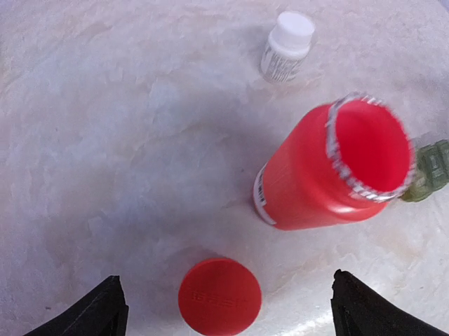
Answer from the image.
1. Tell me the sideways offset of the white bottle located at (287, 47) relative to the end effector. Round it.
Right 5 centimetres.
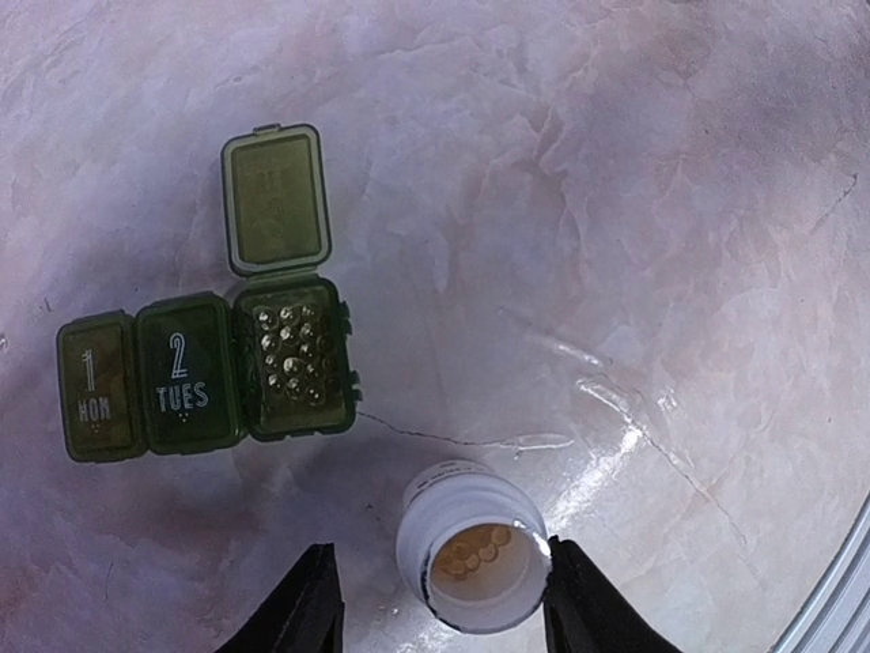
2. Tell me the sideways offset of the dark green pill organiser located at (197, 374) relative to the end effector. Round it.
Left 6 centimetres.
